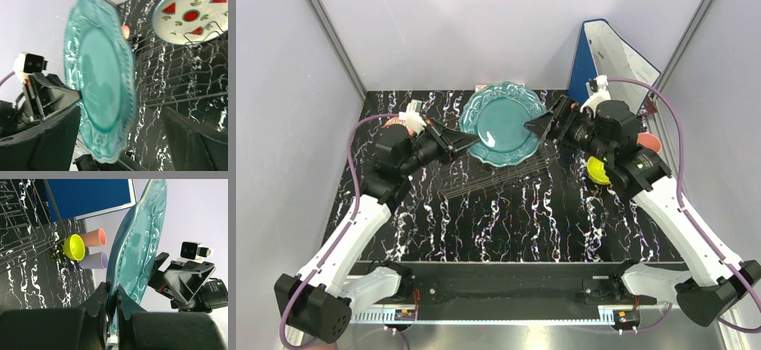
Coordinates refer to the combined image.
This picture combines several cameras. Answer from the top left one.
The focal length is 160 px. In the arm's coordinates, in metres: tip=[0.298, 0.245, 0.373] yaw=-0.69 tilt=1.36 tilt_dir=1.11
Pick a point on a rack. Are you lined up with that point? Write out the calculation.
Rack: at (192, 77)
Spot straight below the gripper: (120, 109)
Error right in the picture ≈ -0.057 m, ignoring height (the point only appears right of the landing spot because of the viewpoint)
Error up in the picture ≈ 0.172 m
Picture right, in the arm's axes = (cos(yaw), sin(yaw)) = (cos(-0.69), sin(-0.69)) = (0.771, -0.637)
Picture up, in the arm's axes = (-sin(yaw), cos(yaw)) = (0.637, 0.771)
Move = error right * picture right + error up * picture up = -0.057 * (0.771, -0.637) + 0.172 * (0.637, 0.771) = (0.066, 0.169) m
Target = tip + move = (0.298, 0.245) + (0.066, 0.169) = (0.364, 0.414) m
Length of the move = sqrt(0.066^2 + 0.169^2) = 0.181 m
Lined up (within 0.02 m)? 0.181 >= 0.02, so no
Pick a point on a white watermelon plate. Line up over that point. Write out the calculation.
White watermelon plate: at (196, 15)
Spot straight below the gripper: (120, 109)
Error right in the picture ≈ 0.023 m
Error up in the picture ≈ 0.278 m
Picture right, in the arm's axes = (cos(yaw), sin(yaw)) = (cos(-0.69), sin(-0.69)) = (0.771, -0.637)
Picture up, in the arm's axes = (-sin(yaw), cos(yaw)) = (0.637, 0.771)
Move = error right * picture right + error up * picture up = 0.023 * (0.771, -0.637) + 0.278 * (0.637, 0.771) = (0.195, 0.200) m
Target = tip + move = (0.298, 0.245) + (0.195, 0.200) = (0.493, 0.445) m
Length of the move = sqrt(0.195^2 + 0.200^2) = 0.279 m
Lined up to begin with (within 0.02 m)? 0.279 >= 0.02, so no
